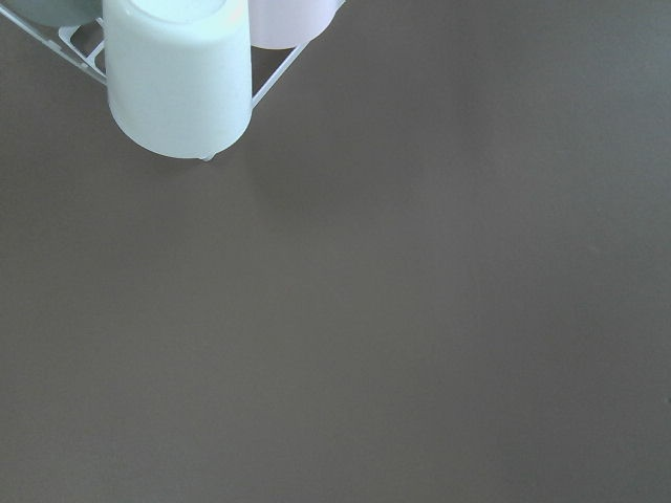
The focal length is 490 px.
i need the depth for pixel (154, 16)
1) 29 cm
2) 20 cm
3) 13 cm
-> 2
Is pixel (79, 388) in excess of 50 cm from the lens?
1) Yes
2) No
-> 2
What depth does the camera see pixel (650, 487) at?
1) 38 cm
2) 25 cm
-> 1
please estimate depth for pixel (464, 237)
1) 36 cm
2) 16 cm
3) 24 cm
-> 1
